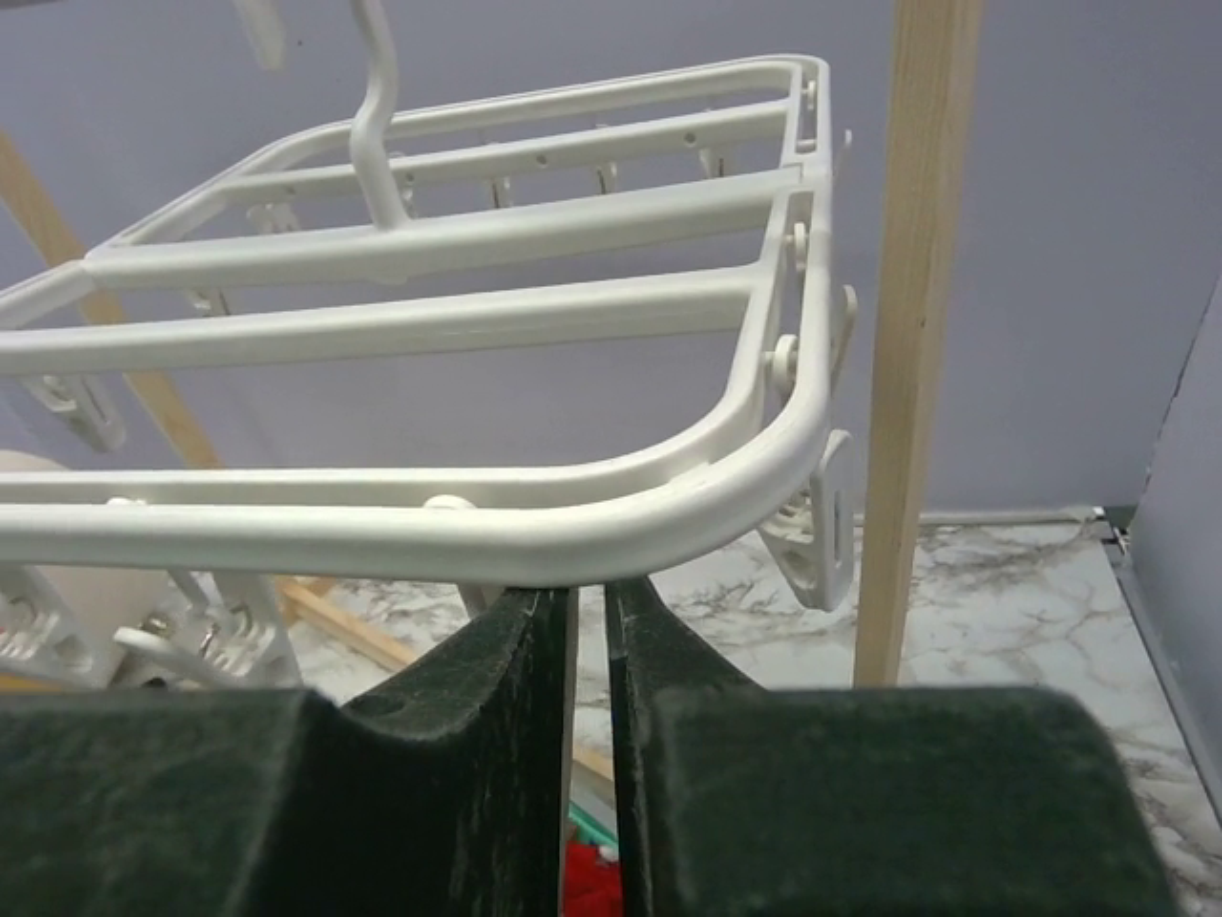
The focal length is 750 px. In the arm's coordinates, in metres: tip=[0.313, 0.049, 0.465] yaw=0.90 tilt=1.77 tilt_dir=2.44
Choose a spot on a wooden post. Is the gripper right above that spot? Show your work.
Wooden post: at (902, 434)
Spot straight below the gripper: (587, 562)
Gap right in the picture ~ 0.081 m
Gap up in the picture ~ 0.060 m
Picture right, in the arm's axes = (cos(yaw), sin(yaw)) = (cos(0.90), sin(0.90)) = (0.622, 0.783)
Picture up, in the arm's axes = (-sin(yaw), cos(yaw)) = (-0.783, 0.622)
Move = gap right * picture right + gap up * picture up = 0.081 * (0.622, 0.783) + 0.060 * (-0.783, 0.622) = (0.003, 0.101) m
New position = tip + move = (0.313, 0.049) + (0.003, 0.101) = (0.316, 0.150) m
Distance to move = sqrt(0.003**2 + 0.101**2) = 0.101 m
Lined up (within 0.02 m)? 0.101 >= 0.02, so no
